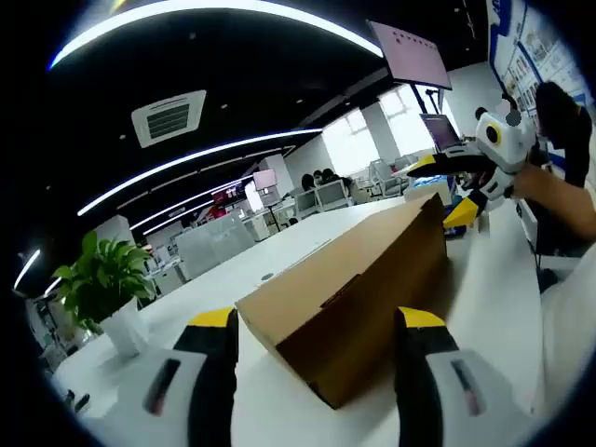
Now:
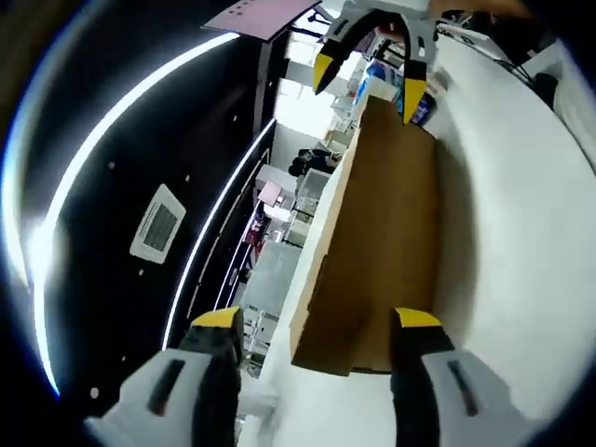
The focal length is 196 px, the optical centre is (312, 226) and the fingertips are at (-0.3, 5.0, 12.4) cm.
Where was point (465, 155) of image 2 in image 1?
[462, 280]
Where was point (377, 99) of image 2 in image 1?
[439, 198]
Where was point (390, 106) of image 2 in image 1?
[441, 209]
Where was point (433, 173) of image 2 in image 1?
[433, 276]
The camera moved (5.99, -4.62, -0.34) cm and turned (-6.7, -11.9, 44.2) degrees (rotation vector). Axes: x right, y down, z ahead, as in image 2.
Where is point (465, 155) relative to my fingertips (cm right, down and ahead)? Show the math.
Same point in image 1: (462, 280)
Lens distortion: too large to triangulate
Depth ≈ 16.0 cm
Right of the camera ≈ 17.3 cm
Down from the camera ≈ -8.1 cm
Offset = (right, down, depth) - fingertips = (17.3, -8.1, 16.0) - (-0.3, 5.0, 12.4) = (17.6, -13.1, 3.6) cm
If I closed now, would that point be between the fingertips? no
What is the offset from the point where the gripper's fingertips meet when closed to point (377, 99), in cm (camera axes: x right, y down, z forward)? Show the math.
Same point in image 1: (439, 198)
Lens distortion: too large to triangulate
Depth ≈ 20.7 cm
Right of the camera ≈ 8.6 cm
Down from the camera ≈ -16.7 cm
Offset = (right, down, depth) - fingertips = (8.6, -16.7, 20.7) - (-0.3, 5.0, 12.4) = (8.9, -21.7, 8.3) cm
If I closed now, would that point be between the fingertips? no
